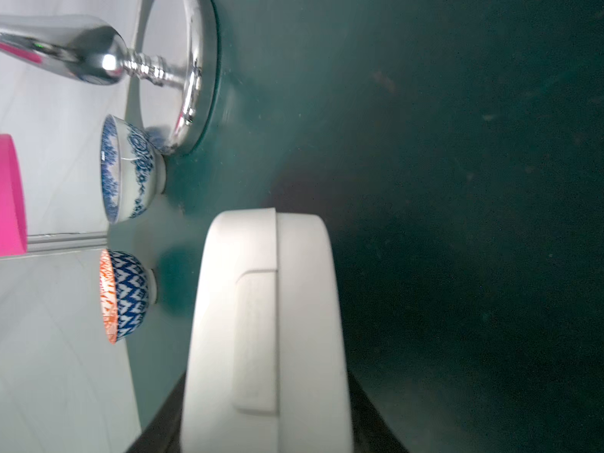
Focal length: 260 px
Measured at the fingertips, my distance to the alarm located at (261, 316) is 0.041 m.
